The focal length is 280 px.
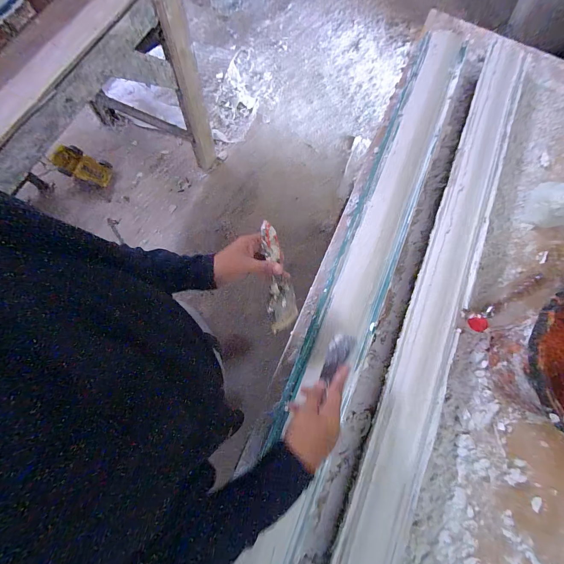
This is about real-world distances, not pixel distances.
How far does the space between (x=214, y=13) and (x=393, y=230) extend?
230.6cm

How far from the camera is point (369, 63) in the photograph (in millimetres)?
1805

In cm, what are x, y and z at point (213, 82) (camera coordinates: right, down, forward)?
(-39.7, -116.1, 165.4)

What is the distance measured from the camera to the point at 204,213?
1.509 metres

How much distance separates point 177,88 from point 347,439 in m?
1.251

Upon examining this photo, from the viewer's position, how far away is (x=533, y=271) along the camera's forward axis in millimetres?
580

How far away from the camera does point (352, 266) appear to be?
538 millimetres

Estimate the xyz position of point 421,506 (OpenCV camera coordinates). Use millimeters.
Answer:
(238, 382, 484)

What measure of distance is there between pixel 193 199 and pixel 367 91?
4.239 feet

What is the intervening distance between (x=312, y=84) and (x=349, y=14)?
0.670m

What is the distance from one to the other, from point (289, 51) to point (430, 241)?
1880 mm

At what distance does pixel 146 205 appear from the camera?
1.515 metres

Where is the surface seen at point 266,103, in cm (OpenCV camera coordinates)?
(-9.0, -105.7, 168.3)

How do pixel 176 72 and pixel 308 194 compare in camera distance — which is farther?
pixel 308 194

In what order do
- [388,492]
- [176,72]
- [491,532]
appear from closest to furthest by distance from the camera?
[388,492] → [491,532] → [176,72]

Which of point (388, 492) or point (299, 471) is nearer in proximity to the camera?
point (299, 471)

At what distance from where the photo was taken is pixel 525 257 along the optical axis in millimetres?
615

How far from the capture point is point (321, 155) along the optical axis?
5.400ft

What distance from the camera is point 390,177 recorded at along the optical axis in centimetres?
59.2

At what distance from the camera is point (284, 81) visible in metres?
1.740

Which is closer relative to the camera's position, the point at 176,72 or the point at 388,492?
the point at 388,492

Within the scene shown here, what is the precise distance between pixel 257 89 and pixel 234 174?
0.602 meters

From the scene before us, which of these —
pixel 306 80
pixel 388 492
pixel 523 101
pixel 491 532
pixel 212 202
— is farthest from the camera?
pixel 306 80
